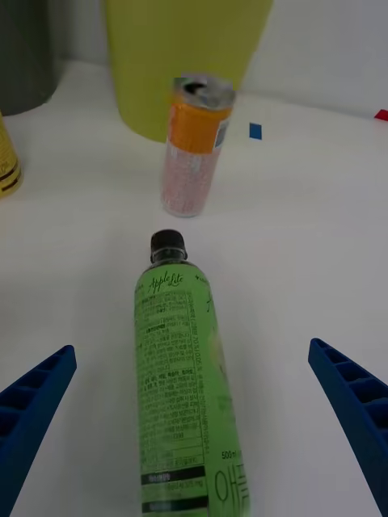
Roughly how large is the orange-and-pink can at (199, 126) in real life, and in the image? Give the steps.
Actual span ≈ 13.6 cm
Edges: (188, 216), (206, 76)
Span in pixels = √((206 − 188)² + (216 − 76)²) = 141 px
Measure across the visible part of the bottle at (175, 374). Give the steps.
Actual span ≈ 5.9 cm
Edges: (137, 376), (225, 372)
Span in pixels = √((225 − 137)² + (376 − 372)²) = 88 px
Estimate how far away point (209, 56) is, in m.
0.327
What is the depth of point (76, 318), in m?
0.272
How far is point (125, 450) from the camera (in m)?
0.225
